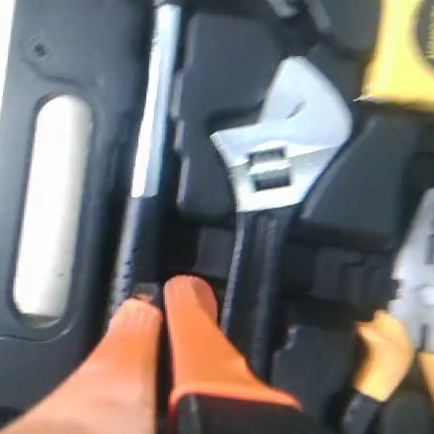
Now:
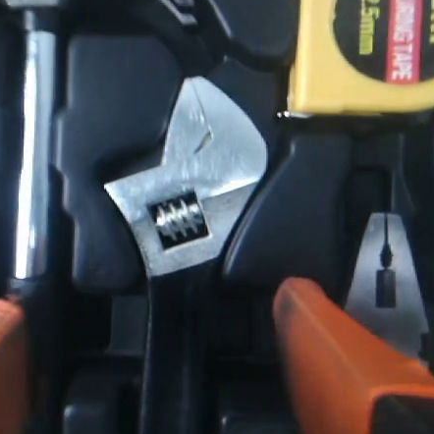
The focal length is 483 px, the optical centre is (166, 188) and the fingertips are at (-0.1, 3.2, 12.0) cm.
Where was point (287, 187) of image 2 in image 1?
[362, 156]
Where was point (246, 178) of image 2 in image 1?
[329, 144]
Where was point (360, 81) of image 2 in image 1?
[430, 79]
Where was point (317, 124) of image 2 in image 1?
[390, 109]
